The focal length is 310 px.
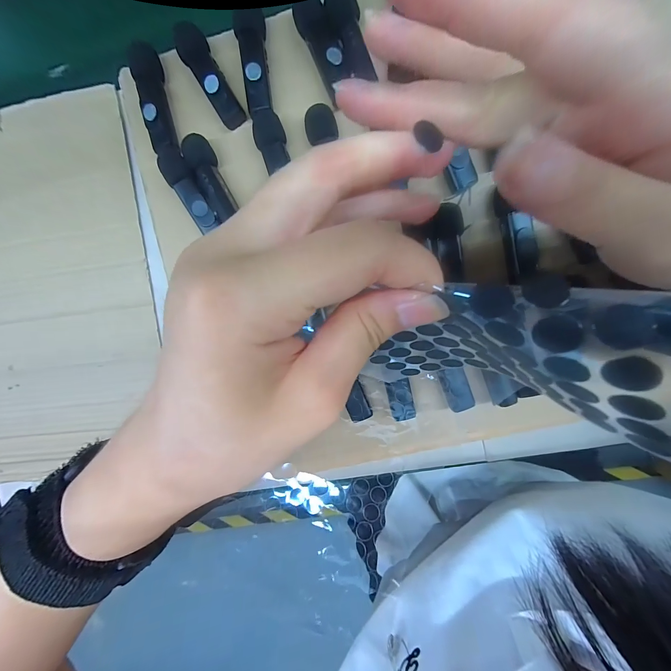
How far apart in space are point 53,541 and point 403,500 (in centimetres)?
32.7

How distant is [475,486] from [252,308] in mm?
353

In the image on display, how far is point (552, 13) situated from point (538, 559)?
0.666 feet

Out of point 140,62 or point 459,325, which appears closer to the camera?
point 459,325

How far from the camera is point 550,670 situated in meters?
0.125

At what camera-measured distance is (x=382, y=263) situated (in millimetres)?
74

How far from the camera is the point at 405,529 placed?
1.137ft

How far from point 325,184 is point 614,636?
19.0 cm

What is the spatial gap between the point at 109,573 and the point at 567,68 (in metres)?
0.196

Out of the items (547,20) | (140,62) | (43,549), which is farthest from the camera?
(140,62)

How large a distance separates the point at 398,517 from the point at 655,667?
271mm

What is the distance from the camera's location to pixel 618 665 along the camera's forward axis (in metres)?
0.116

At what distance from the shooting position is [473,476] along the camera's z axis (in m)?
0.345

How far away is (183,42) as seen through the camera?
196 mm

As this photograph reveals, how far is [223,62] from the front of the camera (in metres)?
0.207

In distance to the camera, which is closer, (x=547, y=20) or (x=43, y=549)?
(x=547, y=20)

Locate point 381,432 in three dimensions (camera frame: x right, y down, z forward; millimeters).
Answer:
(29, 61, 198)

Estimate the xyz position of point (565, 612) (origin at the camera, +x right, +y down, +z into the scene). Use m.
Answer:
(0.098, 0.119, 0.135)

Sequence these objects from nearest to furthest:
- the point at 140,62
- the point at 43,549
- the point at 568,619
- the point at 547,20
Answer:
the point at 547,20, the point at 43,549, the point at 568,619, the point at 140,62

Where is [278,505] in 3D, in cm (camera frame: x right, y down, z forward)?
(-3.7, 10.9, 20.2)

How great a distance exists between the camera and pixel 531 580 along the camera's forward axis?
0.149 metres

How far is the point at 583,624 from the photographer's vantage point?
129 millimetres

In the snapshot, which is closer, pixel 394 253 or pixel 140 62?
pixel 394 253
